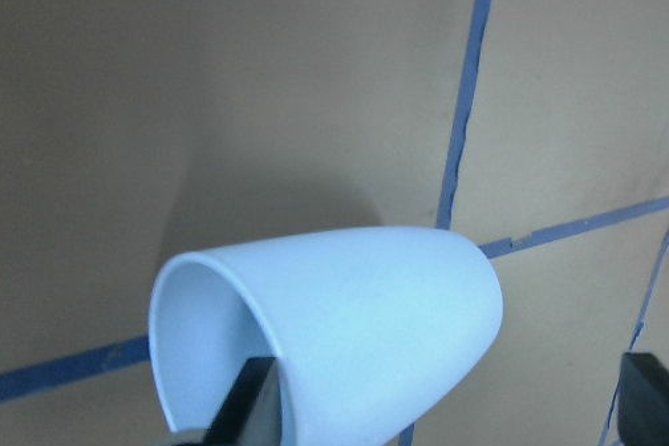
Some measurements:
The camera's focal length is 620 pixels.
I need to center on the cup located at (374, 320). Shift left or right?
I'm going with left.
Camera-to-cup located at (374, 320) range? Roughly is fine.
Around 17 cm.
